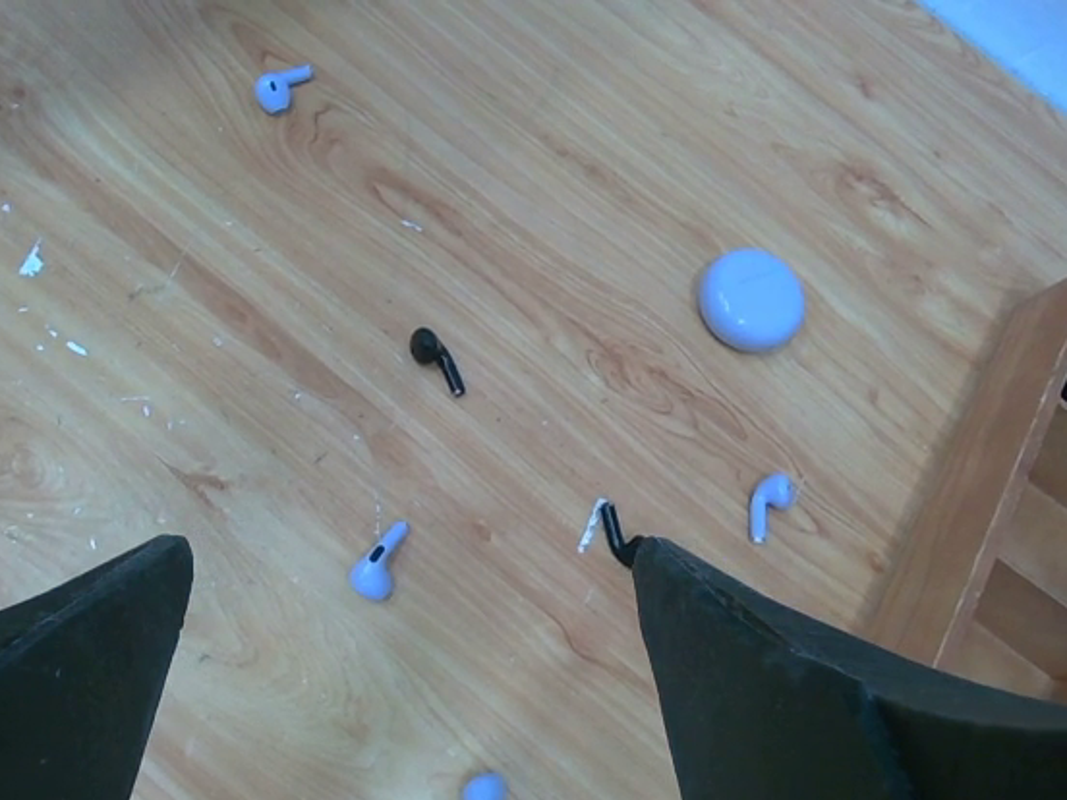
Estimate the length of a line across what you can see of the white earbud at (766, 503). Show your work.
True size ≈ 2.6 cm
Edges: (750, 525), (787, 478)
Size in the image = √((787 - 750)² + (525 - 478)²) = 60 px
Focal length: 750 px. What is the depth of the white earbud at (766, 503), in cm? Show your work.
Depth = focal length × true size / size in the image = 750 × 2.6 / 60 = 32.5 cm
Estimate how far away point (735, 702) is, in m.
0.102
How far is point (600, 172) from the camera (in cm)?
37.2
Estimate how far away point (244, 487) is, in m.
0.293
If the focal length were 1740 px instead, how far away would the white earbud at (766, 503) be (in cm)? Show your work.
Depth = focal length × true size / size in the image = 1740 × 2.6 / 60 = 75.4 cm
